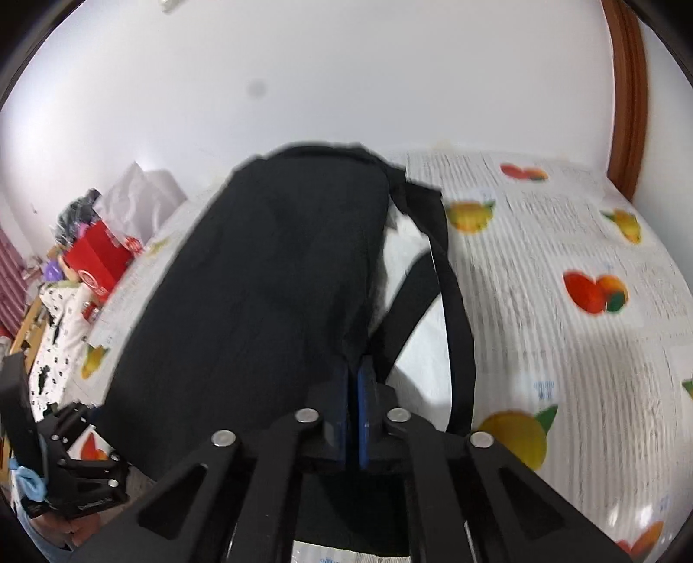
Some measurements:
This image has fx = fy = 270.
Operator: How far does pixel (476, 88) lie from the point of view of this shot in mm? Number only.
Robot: 303
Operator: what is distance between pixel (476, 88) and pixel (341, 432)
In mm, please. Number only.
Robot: 483
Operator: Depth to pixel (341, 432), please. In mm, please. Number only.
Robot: 76
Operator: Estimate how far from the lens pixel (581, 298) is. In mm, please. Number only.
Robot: 176
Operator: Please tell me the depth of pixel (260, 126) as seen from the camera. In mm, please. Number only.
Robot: 429
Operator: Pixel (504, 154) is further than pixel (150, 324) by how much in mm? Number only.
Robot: 189
